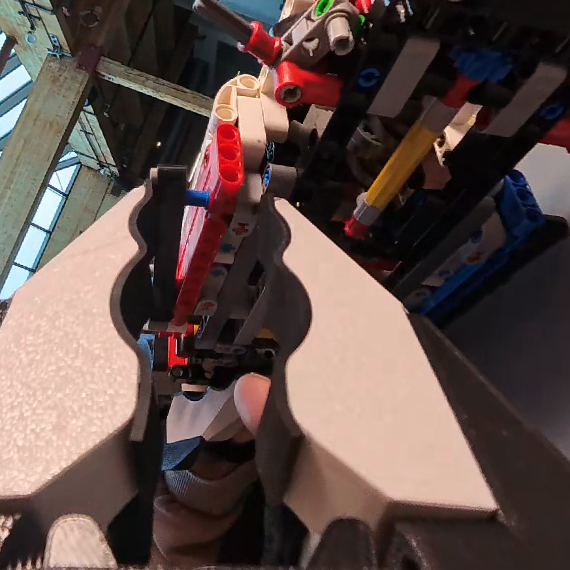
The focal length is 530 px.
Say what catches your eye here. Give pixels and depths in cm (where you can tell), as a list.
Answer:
- black beam (164, 229)
- red panel (207, 229): 14.5 cm

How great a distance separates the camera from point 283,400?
0.078m

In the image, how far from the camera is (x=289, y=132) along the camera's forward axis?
14.6 centimetres

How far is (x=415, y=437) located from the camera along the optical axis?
2.97 inches

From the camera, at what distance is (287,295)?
104 mm

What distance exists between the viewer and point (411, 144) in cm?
13.5

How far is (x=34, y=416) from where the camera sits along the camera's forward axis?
0.070 metres

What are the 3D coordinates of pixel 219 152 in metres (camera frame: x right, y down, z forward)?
(-0.019, -0.036, 0.138)

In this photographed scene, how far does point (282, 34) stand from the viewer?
5.41 inches

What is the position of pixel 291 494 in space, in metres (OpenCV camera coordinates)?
(0.000, 0.030, 0.079)

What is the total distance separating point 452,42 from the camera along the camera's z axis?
0.115m

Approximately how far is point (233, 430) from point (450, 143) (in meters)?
0.180

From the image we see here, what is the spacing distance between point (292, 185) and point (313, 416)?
8.5 cm
